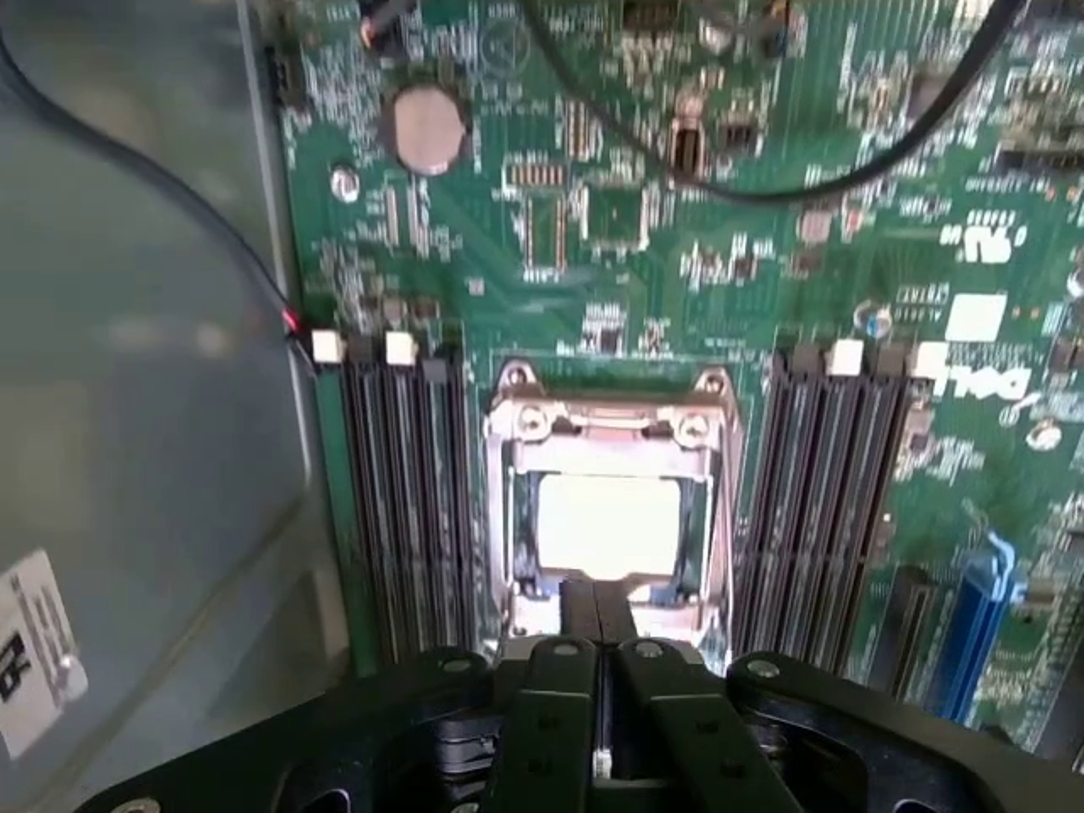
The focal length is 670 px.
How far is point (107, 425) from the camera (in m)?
0.12
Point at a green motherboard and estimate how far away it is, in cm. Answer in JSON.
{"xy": [642, 221], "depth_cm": 17.6}
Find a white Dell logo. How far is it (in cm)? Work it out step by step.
Location: (991, 385)
Opposite edges: (949, 382), (1027, 384)
Apparent size = √((1027 − 949)² + (384 − 382)²) = 78 px
Physical size ≈ 2.1 cm
Distance from the camera = focal length × physical size / apparent size = 670 × 2.1 / 78 = 18.0 cm
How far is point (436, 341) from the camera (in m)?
0.20
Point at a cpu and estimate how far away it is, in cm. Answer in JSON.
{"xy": [608, 520], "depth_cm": 20.4}
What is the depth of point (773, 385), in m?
0.19
